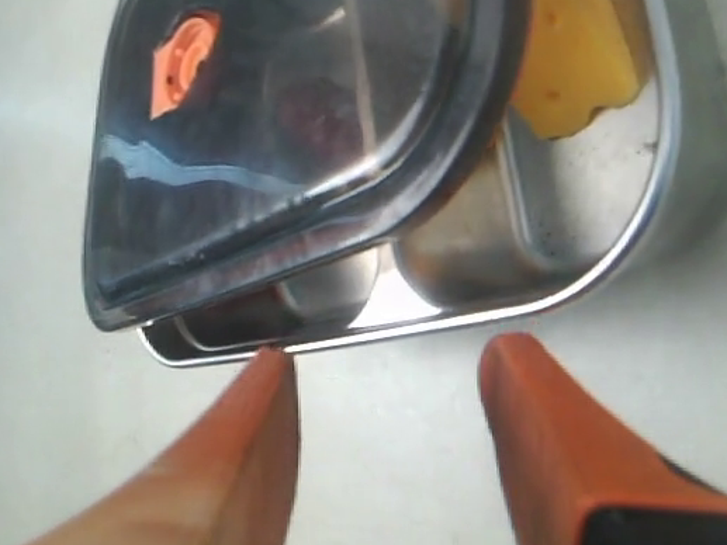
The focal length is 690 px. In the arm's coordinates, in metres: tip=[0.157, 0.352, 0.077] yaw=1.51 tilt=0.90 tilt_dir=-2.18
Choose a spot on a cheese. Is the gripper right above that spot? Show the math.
Cheese: at (573, 33)
Where the gripper would land: (643, 356)
Gap right in the picture ≈ -0.008 m
Gap up in the picture ≈ 0.083 m
Picture right, in the arm's axes = (cos(yaw), sin(yaw)) = (cos(1.51), sin(1.51)) = (0.061, 0.998)
Picture up, in the arm's axes = (-sin(yaw), cos(yaw)) = (-0.998, 0.061)
Move = gap right × picture right + gap up × picture up = -0.008 × (0.061, 0.998) + 0.083 × (-0.998, 0.061) = (-0.083, -0.003) m
Goal = tip + move = (0.157, 0.352) + (-0.083, -0.003) = (0.074, 0.349) m
Length of the move = √((-0.083)² + (-0.003)²) = 0.083 m
Lined up (within 0.02 m)? 0.083 ≥ 0.02, so no
